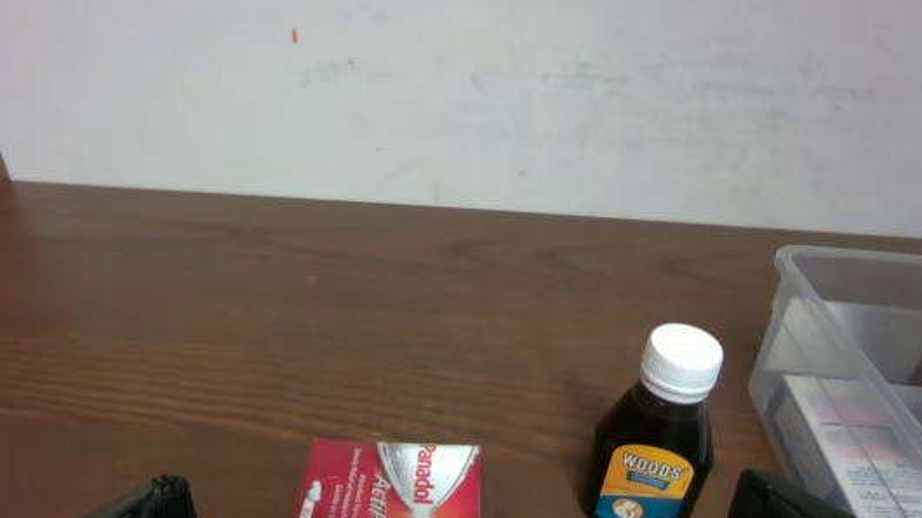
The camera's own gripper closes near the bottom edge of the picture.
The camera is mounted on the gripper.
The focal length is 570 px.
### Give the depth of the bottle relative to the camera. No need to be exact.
~245 millimetres

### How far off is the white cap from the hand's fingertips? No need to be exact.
~165 millimetres

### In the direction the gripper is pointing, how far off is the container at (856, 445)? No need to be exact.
~140 millimetres

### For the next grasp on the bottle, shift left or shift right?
right

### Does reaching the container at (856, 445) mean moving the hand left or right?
right

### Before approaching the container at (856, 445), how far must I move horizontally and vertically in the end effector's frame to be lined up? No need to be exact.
right by 195 millimetres; down by 107 millimetres

